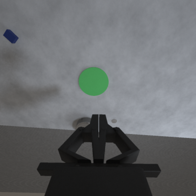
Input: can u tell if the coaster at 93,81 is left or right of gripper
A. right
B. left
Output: B
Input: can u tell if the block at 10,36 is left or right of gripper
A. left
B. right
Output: A
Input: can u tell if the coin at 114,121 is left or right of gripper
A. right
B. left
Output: A
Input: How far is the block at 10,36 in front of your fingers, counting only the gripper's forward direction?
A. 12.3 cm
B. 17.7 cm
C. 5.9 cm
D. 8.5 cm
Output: B
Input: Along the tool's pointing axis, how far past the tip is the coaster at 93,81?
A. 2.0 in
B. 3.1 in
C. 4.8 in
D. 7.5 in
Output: D
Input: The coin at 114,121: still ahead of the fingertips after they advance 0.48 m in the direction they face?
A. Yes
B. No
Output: B
